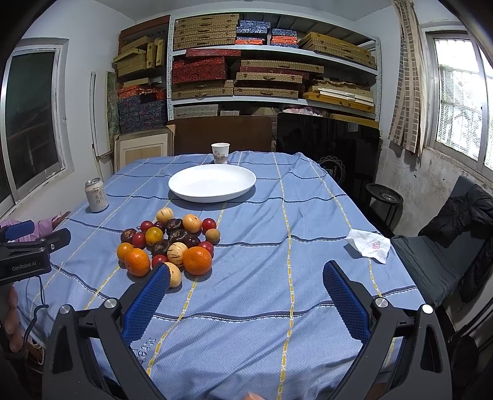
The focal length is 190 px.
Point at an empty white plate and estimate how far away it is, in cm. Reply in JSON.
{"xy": [212, 182], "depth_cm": 58.8}
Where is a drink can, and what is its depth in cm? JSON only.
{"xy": [96, 194], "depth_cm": 40.9}
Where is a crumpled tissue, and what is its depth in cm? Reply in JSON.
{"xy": [370, 245], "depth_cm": 30.4}
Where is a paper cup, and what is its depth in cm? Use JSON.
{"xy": [220, 152], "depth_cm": 71.4}
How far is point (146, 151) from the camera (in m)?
1.440
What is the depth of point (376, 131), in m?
1.317
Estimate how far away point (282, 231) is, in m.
0.386
